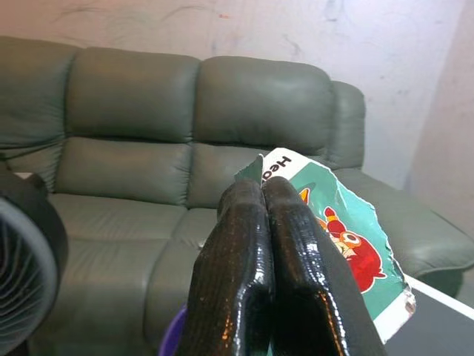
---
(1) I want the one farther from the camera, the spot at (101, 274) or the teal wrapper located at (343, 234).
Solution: The spot at (101, 274).
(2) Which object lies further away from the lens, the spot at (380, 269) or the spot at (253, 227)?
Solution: The spot at (380, 269).
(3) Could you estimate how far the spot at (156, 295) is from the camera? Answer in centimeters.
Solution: 70 centimetres.
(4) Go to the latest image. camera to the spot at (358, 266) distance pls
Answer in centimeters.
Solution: 11 centimetres.
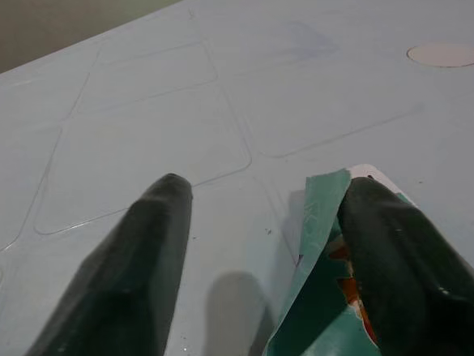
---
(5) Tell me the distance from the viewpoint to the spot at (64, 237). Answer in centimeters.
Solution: 15 centimetres.
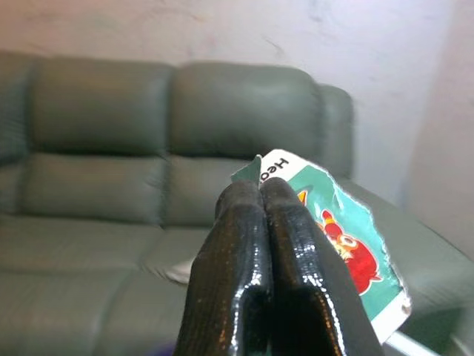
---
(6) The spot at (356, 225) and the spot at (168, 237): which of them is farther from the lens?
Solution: The spot at (168, 237).
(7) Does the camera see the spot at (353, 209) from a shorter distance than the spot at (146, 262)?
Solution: Yes.
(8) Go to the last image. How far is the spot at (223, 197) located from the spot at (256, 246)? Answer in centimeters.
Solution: 3 centimetres.
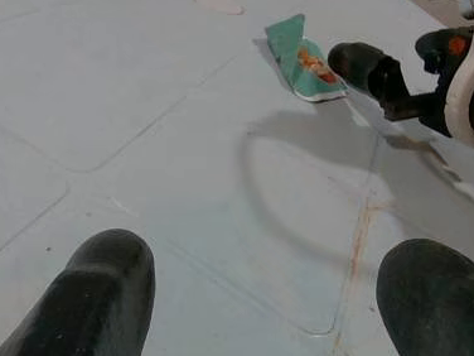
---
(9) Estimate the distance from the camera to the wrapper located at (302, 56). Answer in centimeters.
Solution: 38 centimetres.
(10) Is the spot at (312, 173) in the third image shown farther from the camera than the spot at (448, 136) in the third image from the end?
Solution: No.
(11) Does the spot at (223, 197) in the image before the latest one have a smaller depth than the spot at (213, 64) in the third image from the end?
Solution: Yes.
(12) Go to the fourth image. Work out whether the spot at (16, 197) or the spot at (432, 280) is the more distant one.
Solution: The spot at (16, 197).
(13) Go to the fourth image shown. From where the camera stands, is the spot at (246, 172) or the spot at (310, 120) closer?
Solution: The spot at (246, 172).
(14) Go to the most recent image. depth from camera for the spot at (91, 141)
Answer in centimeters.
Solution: 23 centimetres.
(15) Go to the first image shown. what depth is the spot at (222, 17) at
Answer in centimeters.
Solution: 130 centimetres.
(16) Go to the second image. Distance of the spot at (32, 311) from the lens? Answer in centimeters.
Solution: 12 centimetres.
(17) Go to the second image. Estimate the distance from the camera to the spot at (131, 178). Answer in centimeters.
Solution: 17 centimetres.
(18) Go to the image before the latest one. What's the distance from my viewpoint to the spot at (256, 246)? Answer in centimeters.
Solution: 6 centimetres.
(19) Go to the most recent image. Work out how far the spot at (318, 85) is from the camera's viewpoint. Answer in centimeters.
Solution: 37 centimetres.
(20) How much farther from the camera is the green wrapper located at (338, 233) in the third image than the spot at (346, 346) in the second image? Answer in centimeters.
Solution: 3 centimetres.
